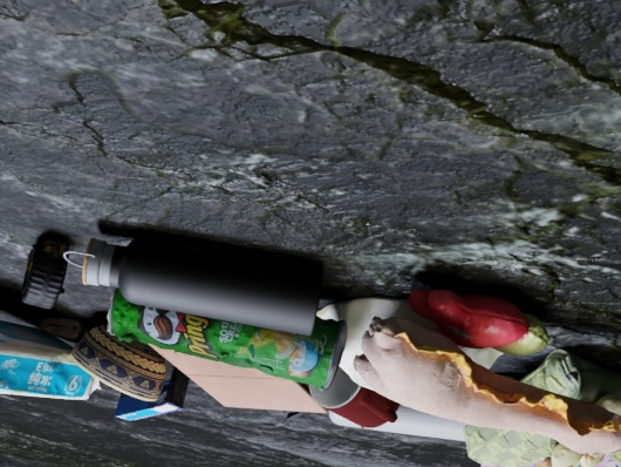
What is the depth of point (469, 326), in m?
0.94
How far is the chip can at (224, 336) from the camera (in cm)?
102.8
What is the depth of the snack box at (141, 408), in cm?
134.7
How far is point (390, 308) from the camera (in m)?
1.05
